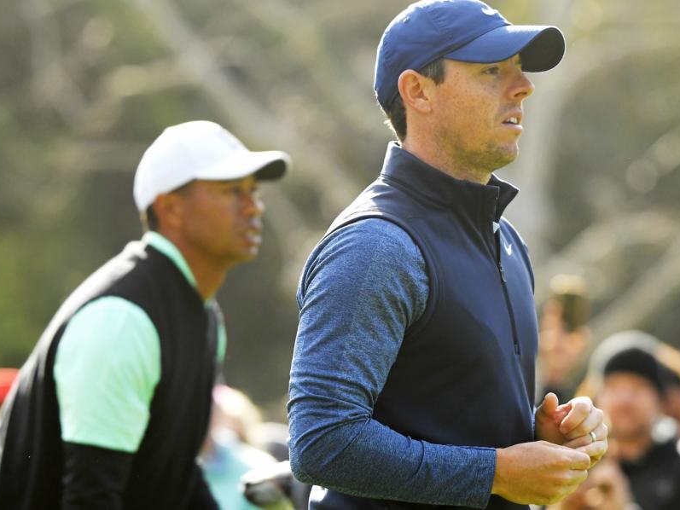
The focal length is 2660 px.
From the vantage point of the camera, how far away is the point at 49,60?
49423 mm

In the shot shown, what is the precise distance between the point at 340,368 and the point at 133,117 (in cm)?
4235

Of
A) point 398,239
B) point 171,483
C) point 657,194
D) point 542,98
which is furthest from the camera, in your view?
point 657,194

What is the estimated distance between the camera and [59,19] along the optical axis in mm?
49737

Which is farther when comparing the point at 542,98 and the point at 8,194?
the point at 8,194

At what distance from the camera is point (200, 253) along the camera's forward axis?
10449mm

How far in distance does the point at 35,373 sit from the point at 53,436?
0.98ft

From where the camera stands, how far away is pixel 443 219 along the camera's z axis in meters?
6.67

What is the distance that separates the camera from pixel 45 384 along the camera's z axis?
929 centimetres

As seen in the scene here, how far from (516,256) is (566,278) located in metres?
9.88

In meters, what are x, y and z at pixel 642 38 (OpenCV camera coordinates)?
(4.86, -3.47, 42.73)

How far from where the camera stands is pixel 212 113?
1834 inches

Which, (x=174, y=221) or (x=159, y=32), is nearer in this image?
(x=174, y=221)

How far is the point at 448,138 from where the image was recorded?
6.87m

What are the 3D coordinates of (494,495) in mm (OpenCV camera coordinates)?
(379, 592, 6539)

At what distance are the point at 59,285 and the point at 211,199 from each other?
34764mm

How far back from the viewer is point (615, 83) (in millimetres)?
47264

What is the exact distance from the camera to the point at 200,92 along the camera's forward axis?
47.1m

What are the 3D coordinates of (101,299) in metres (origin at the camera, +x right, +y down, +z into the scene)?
(-0.84, 0.16, 9.38)

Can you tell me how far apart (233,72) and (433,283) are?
3870cm

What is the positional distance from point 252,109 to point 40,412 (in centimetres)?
3139

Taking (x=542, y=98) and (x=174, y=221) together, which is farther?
(x=542, y=98)

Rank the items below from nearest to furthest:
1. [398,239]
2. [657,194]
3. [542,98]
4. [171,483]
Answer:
[398,239], [171,483], [542,98], [657,194]
